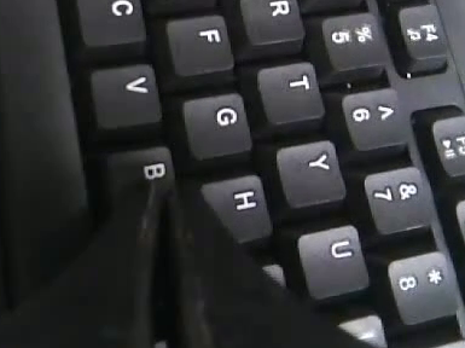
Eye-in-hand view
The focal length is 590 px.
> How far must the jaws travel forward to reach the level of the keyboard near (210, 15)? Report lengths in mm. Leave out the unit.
36
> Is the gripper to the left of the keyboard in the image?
Yep
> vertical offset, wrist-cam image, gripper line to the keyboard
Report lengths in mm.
41 up
